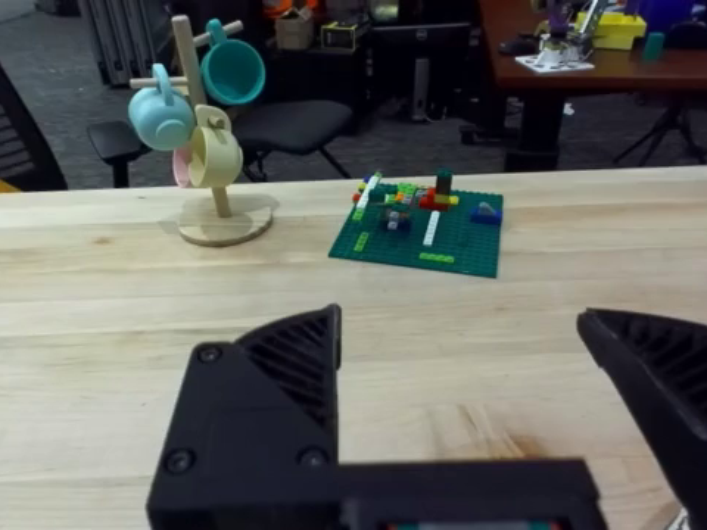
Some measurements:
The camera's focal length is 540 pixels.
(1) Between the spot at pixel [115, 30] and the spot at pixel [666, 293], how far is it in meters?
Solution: 3.63
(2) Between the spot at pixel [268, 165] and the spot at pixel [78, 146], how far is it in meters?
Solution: 1.02
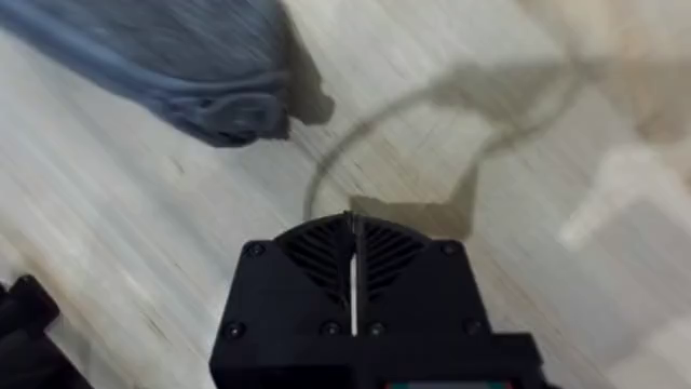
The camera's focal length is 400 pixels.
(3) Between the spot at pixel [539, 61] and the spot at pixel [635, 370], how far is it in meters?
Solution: 0.18
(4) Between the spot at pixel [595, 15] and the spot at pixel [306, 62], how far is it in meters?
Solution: 0.14
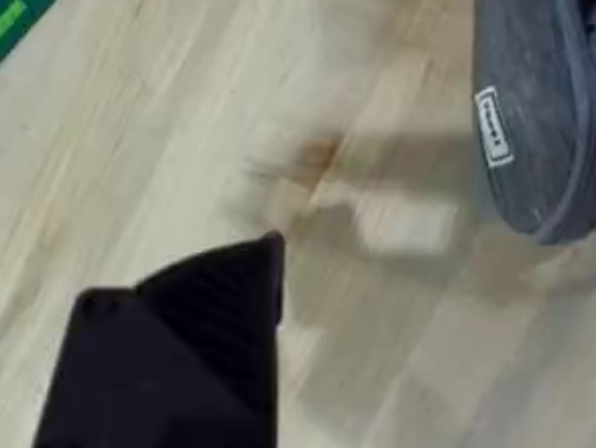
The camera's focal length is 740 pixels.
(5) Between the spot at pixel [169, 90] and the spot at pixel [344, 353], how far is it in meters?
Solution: 0.18
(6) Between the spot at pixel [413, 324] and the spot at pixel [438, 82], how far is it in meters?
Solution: 0.13
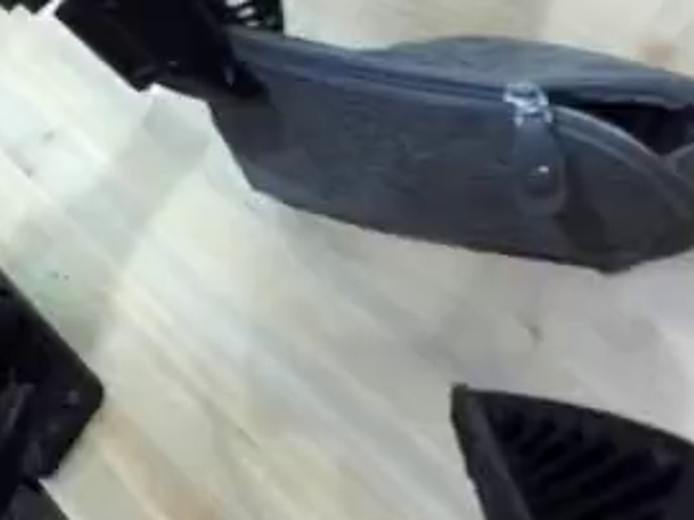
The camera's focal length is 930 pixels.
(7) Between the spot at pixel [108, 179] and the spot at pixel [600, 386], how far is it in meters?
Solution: 0.32
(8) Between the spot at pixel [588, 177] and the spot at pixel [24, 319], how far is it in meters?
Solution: 0.35
